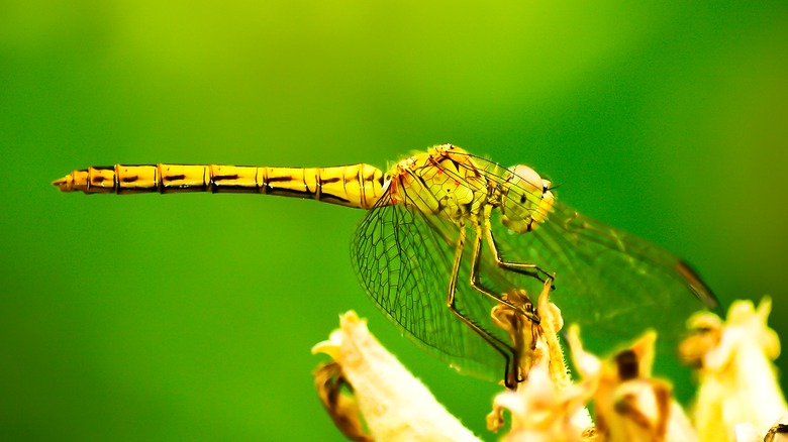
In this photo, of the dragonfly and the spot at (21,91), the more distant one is the spot at (21,91).
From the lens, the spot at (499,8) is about 12.1 centimeters away.
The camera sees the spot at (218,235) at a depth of 11.4 centimeters.
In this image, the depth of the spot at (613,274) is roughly 8.9 centimeters.
